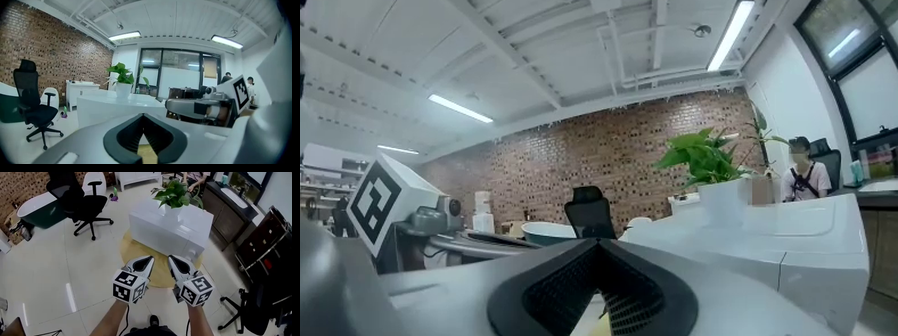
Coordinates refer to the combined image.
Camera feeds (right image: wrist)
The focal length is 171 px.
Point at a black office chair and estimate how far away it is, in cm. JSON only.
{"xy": [592, 209], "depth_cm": 174.1}
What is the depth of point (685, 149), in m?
0.33
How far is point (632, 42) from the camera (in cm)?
205.7
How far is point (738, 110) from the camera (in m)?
2.46
